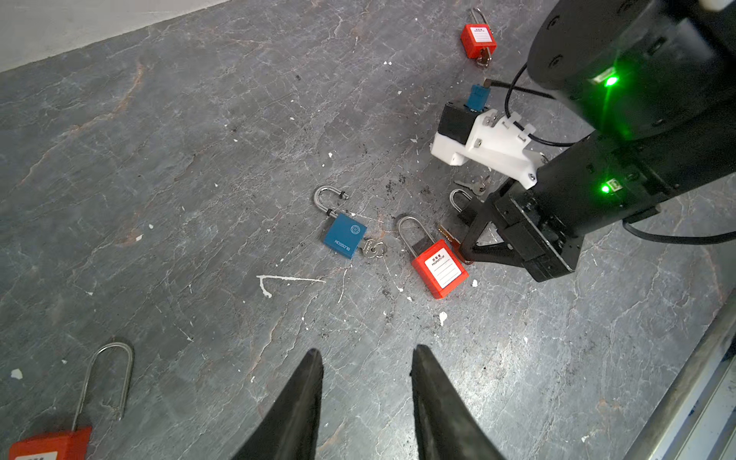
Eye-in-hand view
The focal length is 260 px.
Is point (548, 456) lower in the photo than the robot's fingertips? yes
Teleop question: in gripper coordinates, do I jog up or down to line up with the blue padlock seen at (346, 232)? down
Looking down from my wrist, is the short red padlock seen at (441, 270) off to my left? no
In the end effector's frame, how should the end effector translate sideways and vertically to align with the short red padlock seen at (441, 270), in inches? right by 3.1 in and down by 3.0 in
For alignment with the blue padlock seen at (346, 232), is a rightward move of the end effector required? no
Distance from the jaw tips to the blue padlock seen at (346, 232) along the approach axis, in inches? around 7.0 in
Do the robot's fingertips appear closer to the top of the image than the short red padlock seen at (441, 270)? no
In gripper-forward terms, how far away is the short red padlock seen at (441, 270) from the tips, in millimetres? around 152 mm
